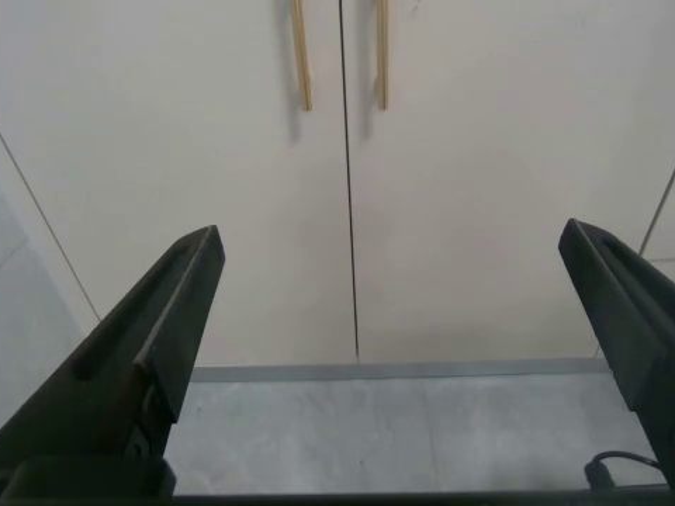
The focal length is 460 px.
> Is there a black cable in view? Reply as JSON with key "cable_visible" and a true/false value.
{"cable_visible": true}
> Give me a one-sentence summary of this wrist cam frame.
Two dark gripper fingers are open in front of a pair of closed pale cabinet doors with gold-coloured handles, above a grey floor with a black cable at the lower right.
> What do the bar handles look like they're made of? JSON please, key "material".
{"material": "metal"}
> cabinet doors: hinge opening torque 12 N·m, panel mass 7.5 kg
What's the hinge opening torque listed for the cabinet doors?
The listed hinge opening torque is 12 N·m.
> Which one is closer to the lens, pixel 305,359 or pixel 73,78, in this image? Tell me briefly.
Closer: pixel 73,78
